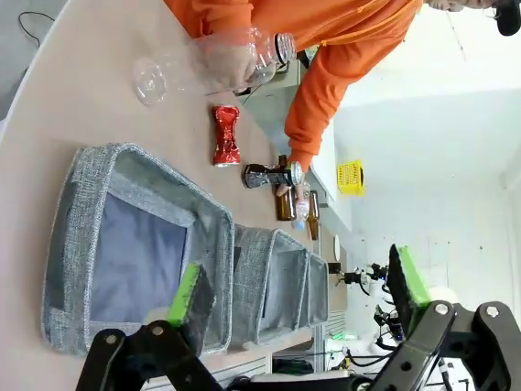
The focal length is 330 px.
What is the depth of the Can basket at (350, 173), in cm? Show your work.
Real size ≈ 25.9 cm
Edges: (348, 162), (352, 195)
Size in pixels = √((352 − 348)² + (195 − 162)²) = 33 px
Distance from the camera = focal length × real size ÷ size in pixels = 330 × 25.9 ÷ 33 = 259.0 cm
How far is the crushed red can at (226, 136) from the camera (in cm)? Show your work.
Real size ≈ 11.9 cm
Edges: (226, 104), (227, 165)
Size in pixels = √((227 − 226)² + (165 − 104)²) = 61 px
Distance from the camera = focal length × real size ÷ size in pixels = 330 × 11.9 ÷ 61 = 64.4 cm
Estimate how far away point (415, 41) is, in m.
2.144
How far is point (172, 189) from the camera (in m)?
0.437
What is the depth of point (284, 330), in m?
0.734
